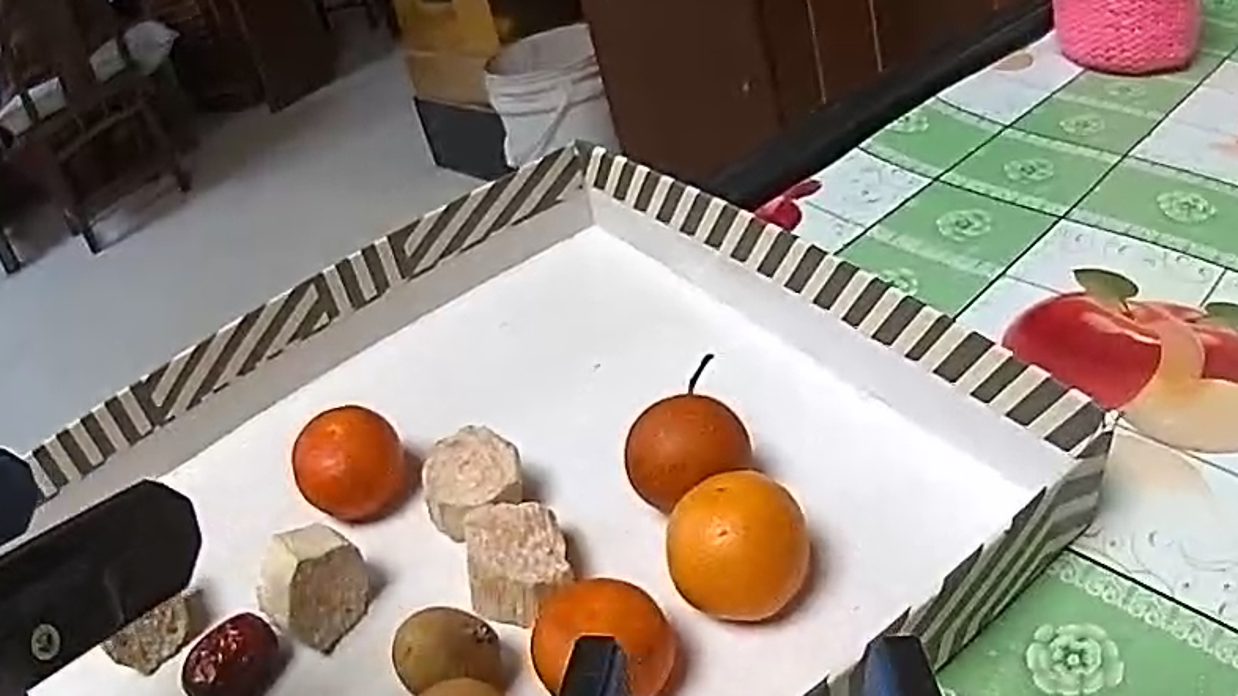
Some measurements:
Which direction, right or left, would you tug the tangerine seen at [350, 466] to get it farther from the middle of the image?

Left.

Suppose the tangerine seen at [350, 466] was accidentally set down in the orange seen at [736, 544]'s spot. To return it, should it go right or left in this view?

Left.

